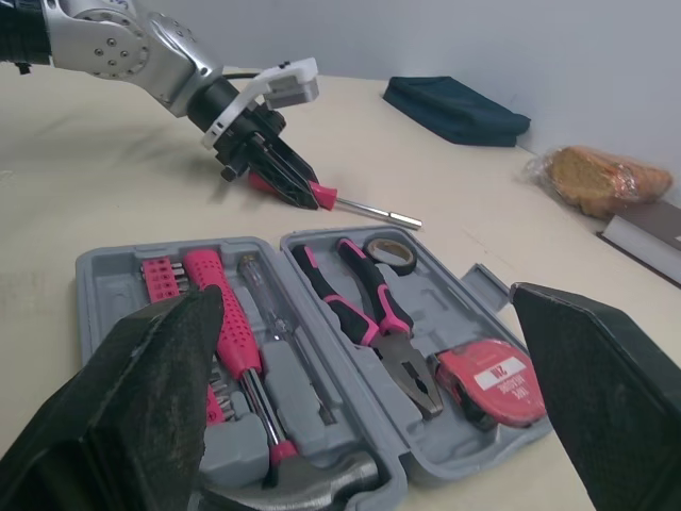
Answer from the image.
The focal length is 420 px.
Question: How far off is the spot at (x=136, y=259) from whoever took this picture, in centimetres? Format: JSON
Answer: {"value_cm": 25.1}

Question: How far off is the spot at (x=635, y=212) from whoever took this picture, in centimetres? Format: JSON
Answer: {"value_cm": 52.3}

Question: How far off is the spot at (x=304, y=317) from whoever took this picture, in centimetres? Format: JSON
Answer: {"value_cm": 24.6}

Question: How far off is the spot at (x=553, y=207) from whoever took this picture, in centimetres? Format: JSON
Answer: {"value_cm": 58.1}

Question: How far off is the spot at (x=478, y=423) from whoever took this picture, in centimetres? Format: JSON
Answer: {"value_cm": 23.0}

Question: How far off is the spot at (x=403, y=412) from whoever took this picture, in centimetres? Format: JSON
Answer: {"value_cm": 21.7}

